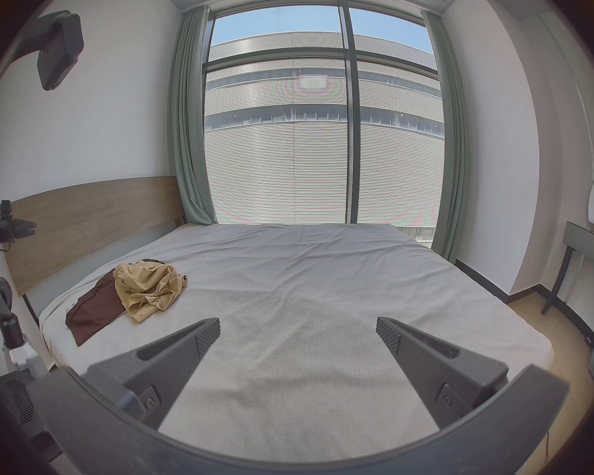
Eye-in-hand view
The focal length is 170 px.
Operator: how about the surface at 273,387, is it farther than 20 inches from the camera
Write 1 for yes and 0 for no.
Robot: 0
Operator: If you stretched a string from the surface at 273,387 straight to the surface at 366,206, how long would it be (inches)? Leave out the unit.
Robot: 57.9
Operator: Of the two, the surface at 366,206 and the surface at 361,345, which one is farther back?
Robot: surface at 366,206
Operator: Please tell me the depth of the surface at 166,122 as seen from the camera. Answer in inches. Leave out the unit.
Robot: 45.7
